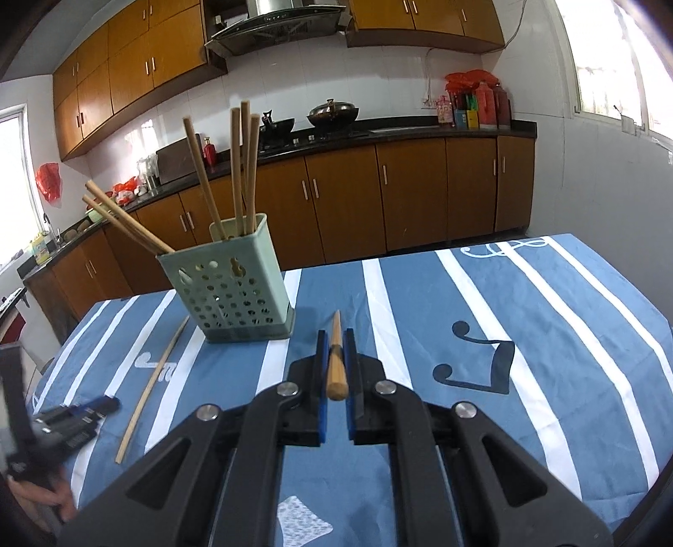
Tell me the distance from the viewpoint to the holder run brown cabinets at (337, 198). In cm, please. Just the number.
137.2
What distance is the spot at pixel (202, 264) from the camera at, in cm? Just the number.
24.8
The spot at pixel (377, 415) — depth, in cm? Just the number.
6.6
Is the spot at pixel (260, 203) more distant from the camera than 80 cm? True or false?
true
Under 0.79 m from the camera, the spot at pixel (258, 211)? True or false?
false
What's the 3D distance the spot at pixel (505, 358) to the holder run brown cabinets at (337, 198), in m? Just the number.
1.264
